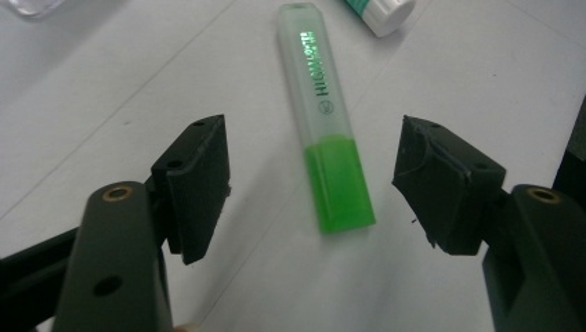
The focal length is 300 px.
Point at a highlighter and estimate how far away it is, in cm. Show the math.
Pixel: (332, 159)
Opposite edges: (297, 122), (345, 110)
Apparent size = √((345 - 297)² + (122 - 110)²) = 49 px
Real size ≈ 2.3 cm
Distance from the camera = focal length × real size / apparent size = 300 × 2.3 / 49 = 14.1 cm
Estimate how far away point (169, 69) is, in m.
0.153
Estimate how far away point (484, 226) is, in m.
0.079
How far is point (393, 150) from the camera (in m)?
0.153
